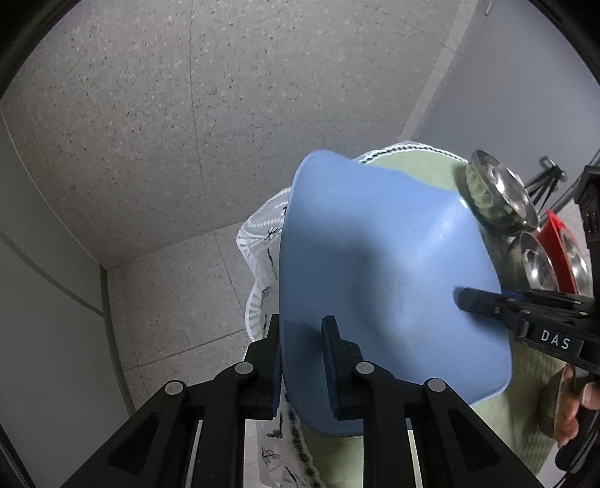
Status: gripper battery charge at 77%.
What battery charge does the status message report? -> The status message reports a battery charge of 77%.
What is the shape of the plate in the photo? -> The plate is roughly square with rounded corners.
Please tell me the depth of the spot at pixel (459, 206) as seen from the camera. Report lengths in cm. -> 23 cm
Given the spot at pixel (395, 287) and the spot at pixel (166, 358), return the one closer to the camera. -> the spot at pixel (395, 287)
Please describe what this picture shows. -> The picture shows black gripper jaws at a blue plate above a round table with a pale green covering, with metal bowls and a second gripper device nearby.
What's the distance to the spot at pixel (336, 358) from the camera position (cm)? -> 8 cm
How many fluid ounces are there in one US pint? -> There are 16 US fluid ounces in one US pint.
Need depth of the blue squarish plate at (392, 286) from the camera. Report lengths in cm. -> 19 cm
